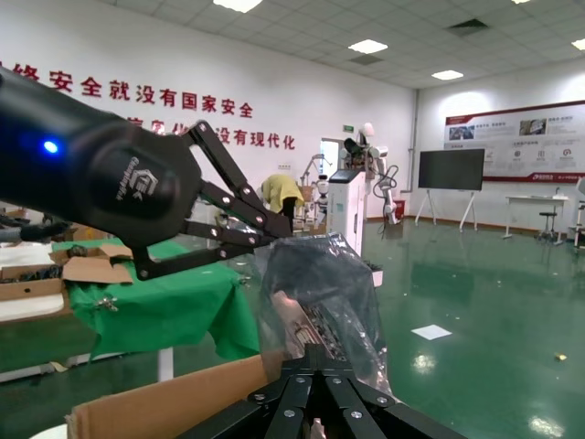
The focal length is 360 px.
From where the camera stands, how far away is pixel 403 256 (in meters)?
5.291

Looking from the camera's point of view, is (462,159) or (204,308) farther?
(462,159)

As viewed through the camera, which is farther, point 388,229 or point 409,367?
point 388,229

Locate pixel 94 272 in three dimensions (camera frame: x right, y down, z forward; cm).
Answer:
(-77.2, 19.4, 137.3)

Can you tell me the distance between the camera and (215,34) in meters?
6.374

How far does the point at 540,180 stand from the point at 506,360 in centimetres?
600.3

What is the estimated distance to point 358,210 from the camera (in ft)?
10.663

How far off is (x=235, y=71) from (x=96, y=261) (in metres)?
5.903

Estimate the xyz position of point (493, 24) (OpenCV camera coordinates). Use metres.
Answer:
(3.207, -3.192, 5.717)

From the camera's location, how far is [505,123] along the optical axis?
24.228ft

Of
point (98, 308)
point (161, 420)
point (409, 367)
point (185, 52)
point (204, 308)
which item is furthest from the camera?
point (185, 52)

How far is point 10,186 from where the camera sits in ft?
0.640

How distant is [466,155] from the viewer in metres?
7.298

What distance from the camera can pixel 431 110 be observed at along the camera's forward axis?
862.8 cm

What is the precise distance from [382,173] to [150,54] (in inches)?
186.11

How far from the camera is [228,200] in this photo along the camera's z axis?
9.90 inches

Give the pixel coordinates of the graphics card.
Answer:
(313, 322)

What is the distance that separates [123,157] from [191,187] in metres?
0.045
